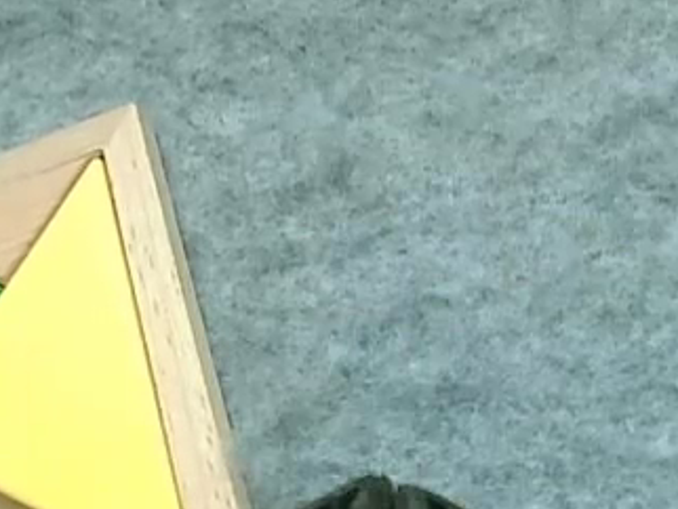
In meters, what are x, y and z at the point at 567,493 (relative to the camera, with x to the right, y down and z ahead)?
(0.039, 0.041, 0.158)

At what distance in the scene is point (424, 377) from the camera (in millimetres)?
175

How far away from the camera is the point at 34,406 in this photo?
7.24 inches

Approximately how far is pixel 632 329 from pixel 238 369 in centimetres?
7.6

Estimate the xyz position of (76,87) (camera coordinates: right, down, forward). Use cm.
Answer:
(-6.0, -3.9, 23.5)

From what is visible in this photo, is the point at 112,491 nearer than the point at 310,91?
Yes

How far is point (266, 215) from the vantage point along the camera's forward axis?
0.203 meters

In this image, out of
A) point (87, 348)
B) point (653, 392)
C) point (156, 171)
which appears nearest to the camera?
point (653, 392)

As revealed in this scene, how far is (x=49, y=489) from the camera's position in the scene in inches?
6.88

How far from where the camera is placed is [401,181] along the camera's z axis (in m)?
0.198

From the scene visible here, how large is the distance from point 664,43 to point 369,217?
2.85 inches

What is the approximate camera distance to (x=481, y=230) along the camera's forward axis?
0.614 feet

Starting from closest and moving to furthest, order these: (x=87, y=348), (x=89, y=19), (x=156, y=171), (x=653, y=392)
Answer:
(x=653, y=392) < (x=87, y=348) < (x=156, y=171) < (x=89, y=19)

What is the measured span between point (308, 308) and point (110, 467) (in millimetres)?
47

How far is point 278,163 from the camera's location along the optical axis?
0.684 ft

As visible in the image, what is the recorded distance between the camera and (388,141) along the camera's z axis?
0.203 m

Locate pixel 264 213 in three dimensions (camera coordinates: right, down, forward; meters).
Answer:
(-0.015, -0.008, 0.203)

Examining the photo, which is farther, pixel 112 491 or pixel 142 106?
pixel 142 106

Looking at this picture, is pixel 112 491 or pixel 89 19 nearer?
pixel 112 491

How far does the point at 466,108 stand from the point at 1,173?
0.327 feet

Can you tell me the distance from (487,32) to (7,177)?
0.107 meters

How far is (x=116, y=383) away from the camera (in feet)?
0.596

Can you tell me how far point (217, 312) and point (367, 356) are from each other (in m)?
0.033
